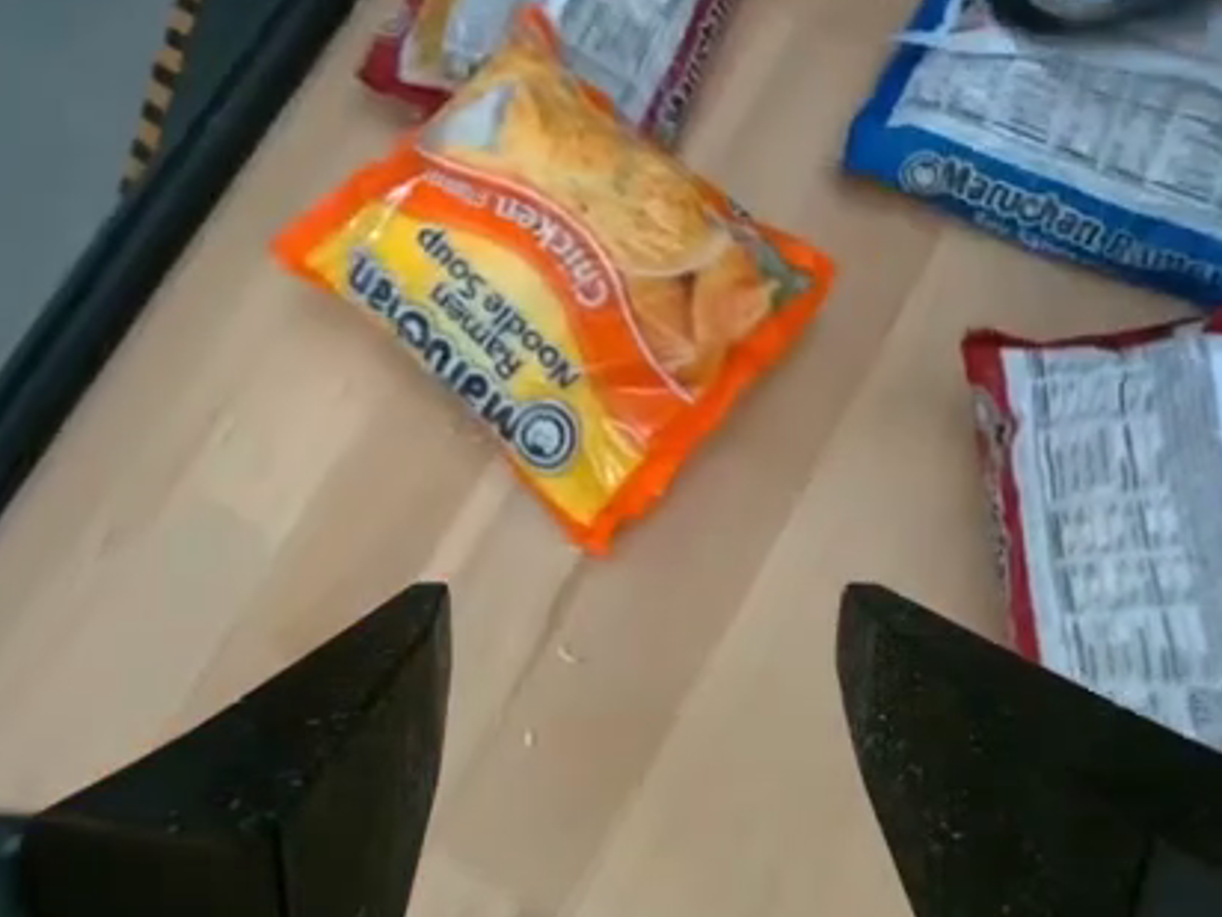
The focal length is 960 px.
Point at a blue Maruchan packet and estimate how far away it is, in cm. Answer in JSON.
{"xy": [1125, 149], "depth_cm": 29.8}
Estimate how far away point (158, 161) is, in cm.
35.4
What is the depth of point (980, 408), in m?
0.285
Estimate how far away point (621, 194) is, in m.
0.296
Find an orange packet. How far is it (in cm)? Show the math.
Position in the image: (565, 274)
Edge pixels: (419, 132), (720, 418)
Apparent size = sqrt((720 - 419)**2 + (418 - 132)**2) = 415 px
Actual size ~ 13.3 cm
Distance from the camera = focal length * actual size / apparent size = 960 * 13.3 / 415 = 30.8 cm
